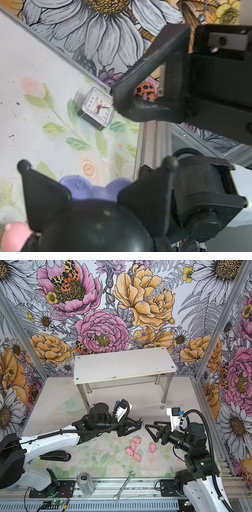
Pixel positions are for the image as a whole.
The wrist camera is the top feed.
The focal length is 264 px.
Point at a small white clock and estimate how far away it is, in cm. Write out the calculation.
Position in the image: (97, 108)
Edges: (84, 98), (111, 118)
Span in pixels = sqrt((111 - 84)^2 + (118 - 98)^2) = 34 px
Physical span: about 6.0 cm
Depth = focal length * physical span / span in pixels = 264 * 6.0 / 34 = 46.6 cm
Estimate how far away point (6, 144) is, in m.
0.361
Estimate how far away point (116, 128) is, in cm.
51.8
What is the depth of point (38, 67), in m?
0.492
